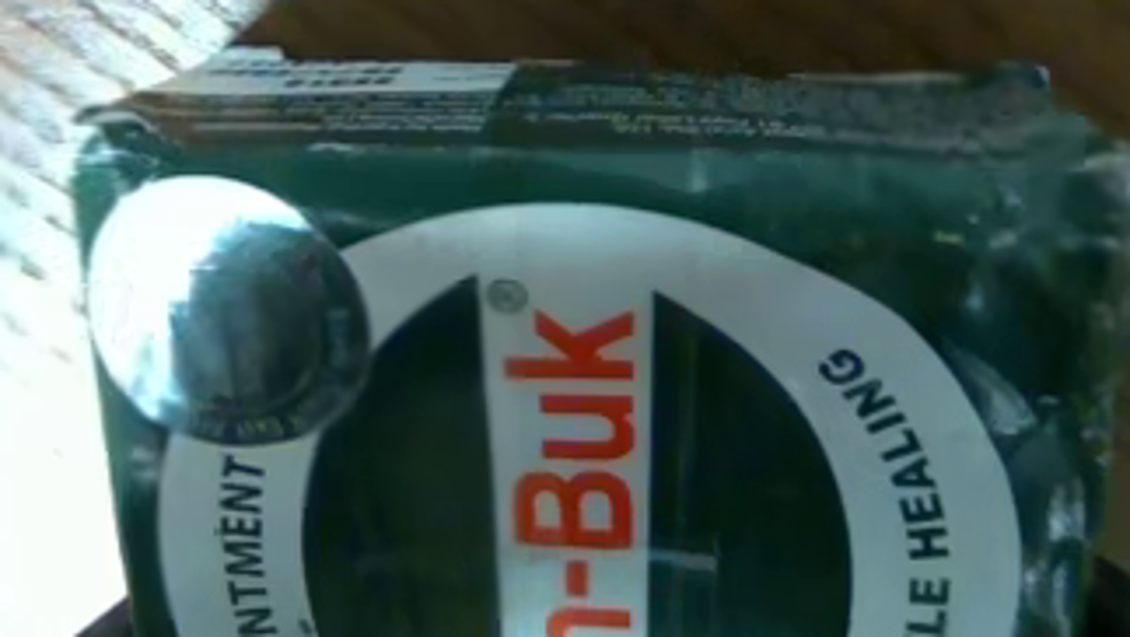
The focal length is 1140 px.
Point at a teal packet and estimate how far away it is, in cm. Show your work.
Pixel: (606, 358)
Endpoints: (110, 460), (1107, 460)
Apparent span = 1107 - 110 = 997 px
Actual span ≈ 5.9 cm
Distance = focal length × actual span / apparent span = 1140 × 5.9 / 997 = 6.7 cm
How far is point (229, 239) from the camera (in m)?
0.064
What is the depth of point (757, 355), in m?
0.064
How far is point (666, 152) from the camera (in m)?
0.061
